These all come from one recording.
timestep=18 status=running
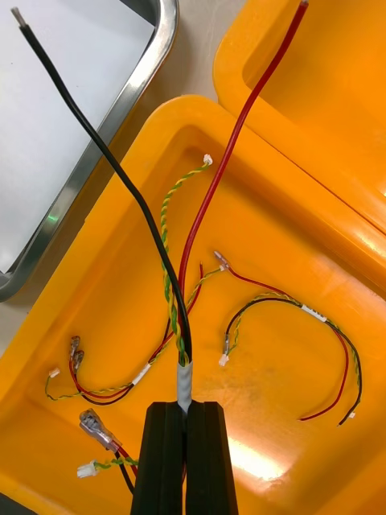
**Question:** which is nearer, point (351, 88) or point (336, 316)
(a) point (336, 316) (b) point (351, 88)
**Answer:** b

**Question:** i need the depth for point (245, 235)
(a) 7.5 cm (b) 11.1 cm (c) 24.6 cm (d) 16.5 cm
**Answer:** c

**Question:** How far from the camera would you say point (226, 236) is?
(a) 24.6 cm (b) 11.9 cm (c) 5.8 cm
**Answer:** a

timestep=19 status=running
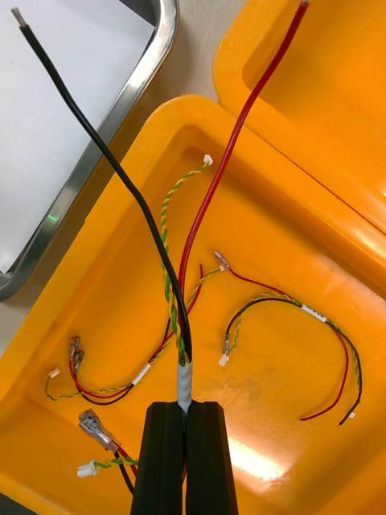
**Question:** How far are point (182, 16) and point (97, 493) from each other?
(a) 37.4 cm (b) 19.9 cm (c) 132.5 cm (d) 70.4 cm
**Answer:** a

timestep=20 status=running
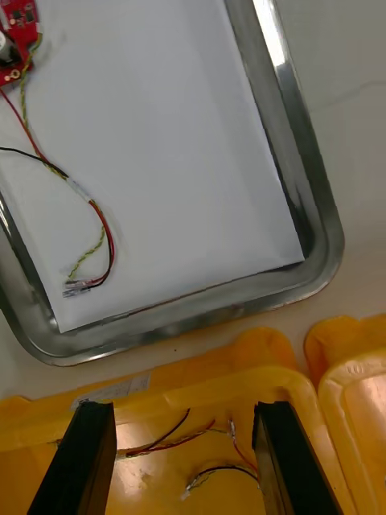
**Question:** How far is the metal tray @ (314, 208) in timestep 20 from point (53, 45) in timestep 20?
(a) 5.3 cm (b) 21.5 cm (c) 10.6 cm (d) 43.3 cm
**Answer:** b

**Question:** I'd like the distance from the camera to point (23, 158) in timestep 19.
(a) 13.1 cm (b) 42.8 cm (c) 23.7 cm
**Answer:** c

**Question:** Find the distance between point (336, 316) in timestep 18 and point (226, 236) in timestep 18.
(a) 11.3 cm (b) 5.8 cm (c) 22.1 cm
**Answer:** a

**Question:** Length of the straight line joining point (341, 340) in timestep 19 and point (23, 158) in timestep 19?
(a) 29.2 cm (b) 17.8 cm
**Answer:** a

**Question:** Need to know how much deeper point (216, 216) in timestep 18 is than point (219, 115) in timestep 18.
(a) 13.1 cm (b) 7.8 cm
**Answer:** b

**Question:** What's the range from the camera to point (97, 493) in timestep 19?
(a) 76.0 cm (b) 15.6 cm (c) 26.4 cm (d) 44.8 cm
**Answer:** c

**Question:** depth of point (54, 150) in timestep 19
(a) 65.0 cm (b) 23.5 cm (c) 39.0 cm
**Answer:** b

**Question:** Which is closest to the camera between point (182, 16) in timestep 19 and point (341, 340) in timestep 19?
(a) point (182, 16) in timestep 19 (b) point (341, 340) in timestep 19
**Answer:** a

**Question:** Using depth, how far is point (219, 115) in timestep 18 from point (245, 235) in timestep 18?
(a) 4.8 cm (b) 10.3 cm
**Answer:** b

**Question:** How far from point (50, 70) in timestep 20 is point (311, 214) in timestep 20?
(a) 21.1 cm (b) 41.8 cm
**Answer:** a

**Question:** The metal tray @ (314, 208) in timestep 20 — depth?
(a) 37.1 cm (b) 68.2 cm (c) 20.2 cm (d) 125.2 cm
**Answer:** c

